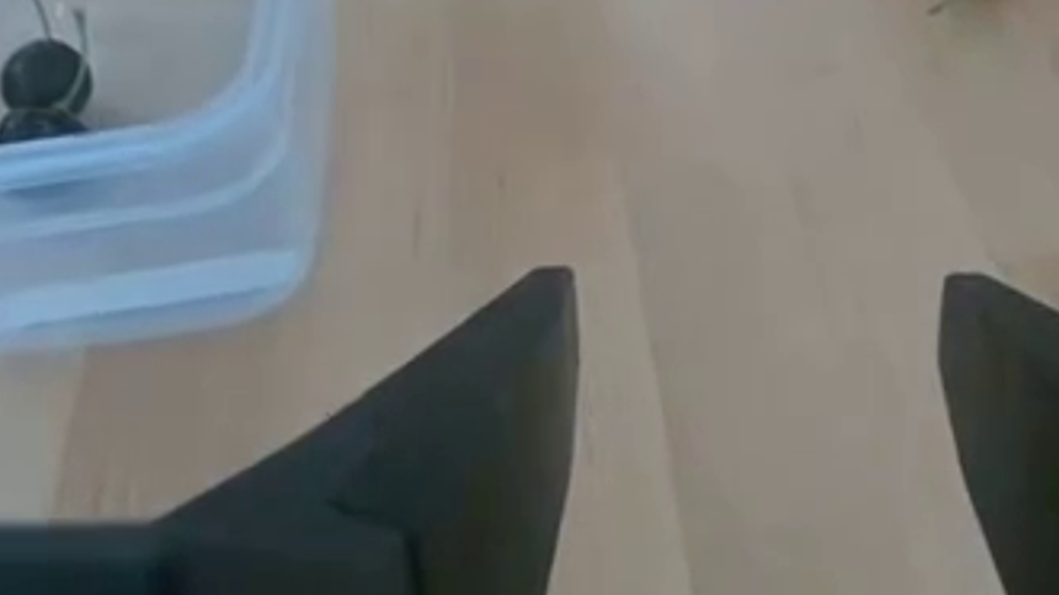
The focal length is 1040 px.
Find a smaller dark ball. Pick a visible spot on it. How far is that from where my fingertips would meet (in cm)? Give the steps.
Where the fingertips would meet: pixel (763, 348), depth ≈ 10.9 cm
Smaller dark ball: pixel (46, 78), depth ≈ 28.9 cm
Ahead = object depth − fingertip depth = 28.9 − 10.9 = 18.0 cm
Right of the fingertips ≈ -18.3 cm
Down from the fingertips ≈ -4.5 cm
Straight-line distance = √(ahead² + right² + down²) = √(18.0² + (-18.3)² + (-4.5)²) = 26.1 cm
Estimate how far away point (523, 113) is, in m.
0.298
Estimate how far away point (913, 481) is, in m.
0.222
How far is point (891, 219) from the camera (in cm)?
27.2
